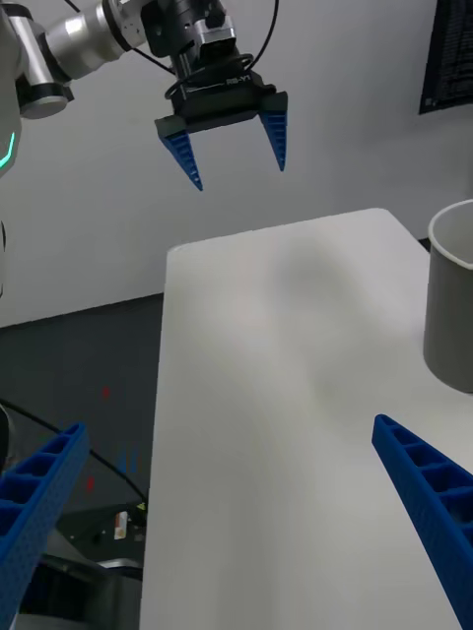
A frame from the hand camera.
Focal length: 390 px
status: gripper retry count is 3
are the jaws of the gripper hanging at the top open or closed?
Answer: open
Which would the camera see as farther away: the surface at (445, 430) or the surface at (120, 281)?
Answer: The surface at (120, 281).
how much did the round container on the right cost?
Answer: i can't tell its price from the photo.
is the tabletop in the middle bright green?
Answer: no, the tabletop is white.
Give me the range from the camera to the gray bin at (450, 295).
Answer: 495 millimeters.
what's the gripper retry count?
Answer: 3 retries
